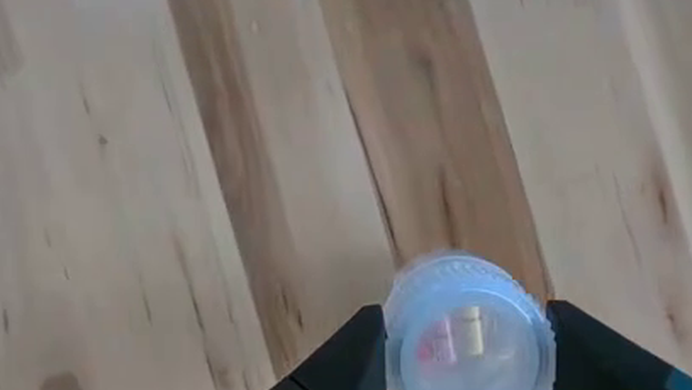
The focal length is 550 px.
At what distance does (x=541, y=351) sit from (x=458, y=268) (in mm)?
20

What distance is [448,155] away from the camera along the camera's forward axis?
16.5cm

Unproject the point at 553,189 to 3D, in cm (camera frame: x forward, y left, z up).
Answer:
(16.1, -6.3, 0.2)

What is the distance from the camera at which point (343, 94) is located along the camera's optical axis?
0.170m

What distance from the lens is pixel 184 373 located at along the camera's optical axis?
0.554 feet

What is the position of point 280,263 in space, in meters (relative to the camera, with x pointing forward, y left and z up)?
(0.168, 0.019, -0.021)

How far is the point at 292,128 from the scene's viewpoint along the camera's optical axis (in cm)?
17.1

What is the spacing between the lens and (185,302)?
0.171 m

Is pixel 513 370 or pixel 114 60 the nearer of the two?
pixel 513 370

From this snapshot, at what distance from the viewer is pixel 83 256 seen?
0.574ft

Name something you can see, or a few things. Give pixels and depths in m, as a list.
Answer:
- pale cap (467, 348): 0.090 m

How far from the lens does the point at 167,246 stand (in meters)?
0.172

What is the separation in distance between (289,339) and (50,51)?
0.373ft

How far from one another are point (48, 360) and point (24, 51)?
94mm

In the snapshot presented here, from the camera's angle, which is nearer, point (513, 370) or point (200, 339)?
point (513, 370)

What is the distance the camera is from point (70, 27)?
18.1 cm

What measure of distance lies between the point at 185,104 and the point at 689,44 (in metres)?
0.155
